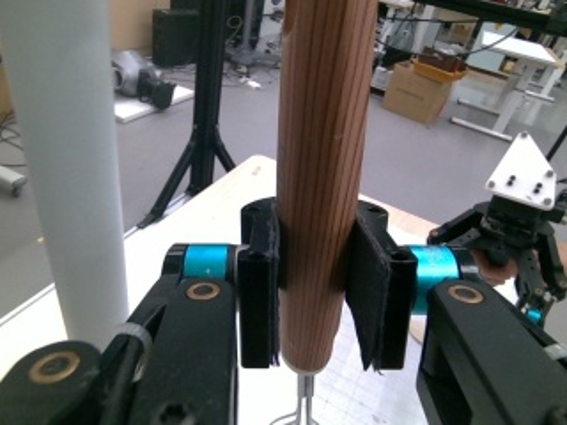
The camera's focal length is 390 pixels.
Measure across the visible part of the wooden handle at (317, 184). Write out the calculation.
Physical size ≈ 1.8 cm
Edge pixels: (279, 181), (357, 188)
Size in pixels = sqrt((357 - 279)^2 + (188 - 181)^2) = 78 px
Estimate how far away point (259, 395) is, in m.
0.422
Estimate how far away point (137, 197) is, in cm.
171.3
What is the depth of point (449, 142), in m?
2.873
